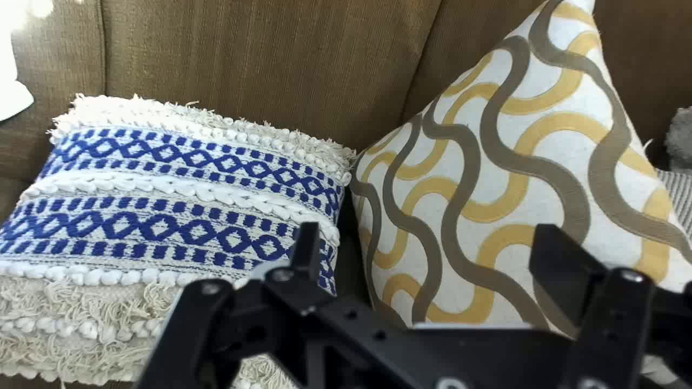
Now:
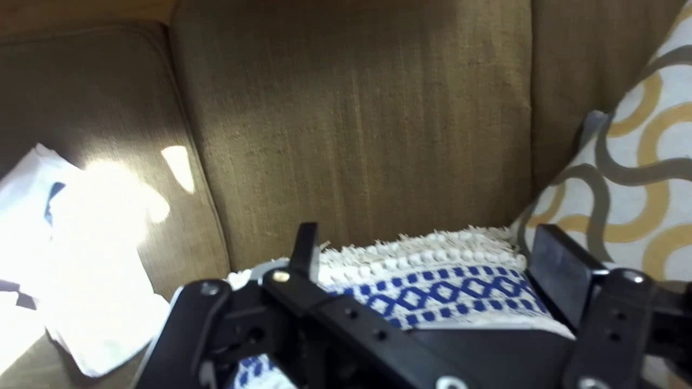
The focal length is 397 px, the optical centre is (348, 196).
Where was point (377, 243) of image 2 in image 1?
[240, 120]
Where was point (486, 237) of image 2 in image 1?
[333, 150]
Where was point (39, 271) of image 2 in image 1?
out of view
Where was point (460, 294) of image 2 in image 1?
[270, 177]
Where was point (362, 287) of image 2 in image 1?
[195, 143]
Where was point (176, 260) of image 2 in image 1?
[50, 61]
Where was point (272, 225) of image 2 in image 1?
[150, 65]
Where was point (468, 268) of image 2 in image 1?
[294, 164]
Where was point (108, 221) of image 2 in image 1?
out of view
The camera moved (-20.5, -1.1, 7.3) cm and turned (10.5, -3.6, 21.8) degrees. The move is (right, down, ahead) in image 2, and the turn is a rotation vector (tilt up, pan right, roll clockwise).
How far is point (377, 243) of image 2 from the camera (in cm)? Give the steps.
In image 1: (240, 120)
Lens distortion: small
With the camera's turn undone = (240, 120) rotated by (-10.5, 3.6, -21.8) degrees = (260, 232)
Shift in x = 260 - 377 = -117 px
Pixels from centre = 260 - 348 = -88 px
Depth = (focal length * move right - pixels from centre * move ahead) / shift = (397 * (-20.5) - (-88) * 7.3) / (-117) = (-8138.5 - (-642.4)) / (-117) = -7496.1 / (-117) = 64.1 cm
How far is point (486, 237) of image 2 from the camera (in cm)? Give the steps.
In image 1: (333, 150)
Lens distortion: small
With the camera's turn undone = (333, 150) rotated by (-10.5, 3.6, -21.8) degrees = (355, 225)
Shift in x = 355 - 486 = -131 px
Pixels from centre = 355 - 348 = 7 px
Depth = (focal length * move right - pixels from centre * move ahead) / shift = (397 * (-20.5) - 7 * 7.3) / (-131) = (-8138.5 - 51.1) / (-131) = -8189.6 / (-131) = 62.5 cm
